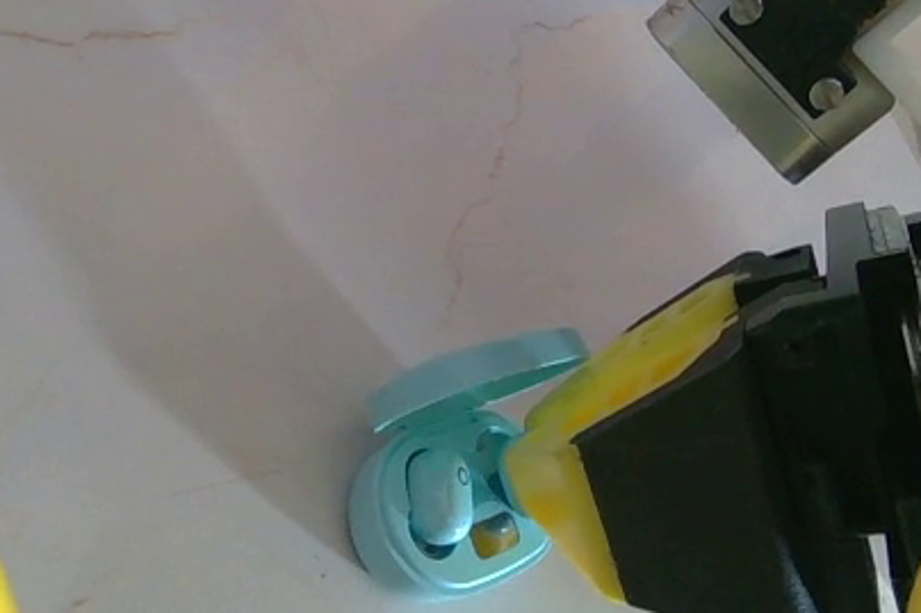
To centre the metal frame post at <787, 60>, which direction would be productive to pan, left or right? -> Right.
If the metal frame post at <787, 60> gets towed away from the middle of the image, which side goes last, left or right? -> Left.
